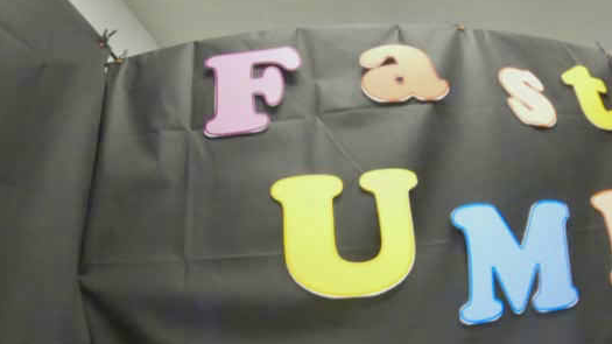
1. how far between the surface at [212, 295] and the surface at [153, 303]
[m] Leave out the unit.
0.14
2. Say the depth of the surface at [153, 303]. [m] Leave out the unit.
0.74
3. please estimate depth for the surface at [297, 121]
[m] Leave out the unit.
1.03
